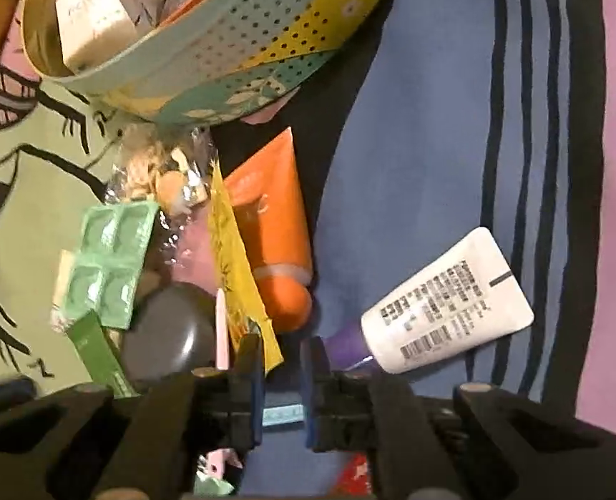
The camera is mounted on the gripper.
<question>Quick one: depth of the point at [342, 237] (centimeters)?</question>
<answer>Approximately 22 centimeters.</answer>
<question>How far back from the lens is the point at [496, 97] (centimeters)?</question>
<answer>Approximately 19 centimeters.</answer>
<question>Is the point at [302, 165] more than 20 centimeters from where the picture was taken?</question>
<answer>Yes.</answer>
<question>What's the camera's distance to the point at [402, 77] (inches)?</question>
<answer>Maybe 9 inches.</answer>
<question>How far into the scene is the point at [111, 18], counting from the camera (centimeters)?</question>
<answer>Roughly 28 centimeters.</answer>
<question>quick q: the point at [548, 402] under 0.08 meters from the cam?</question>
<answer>No.</answer>
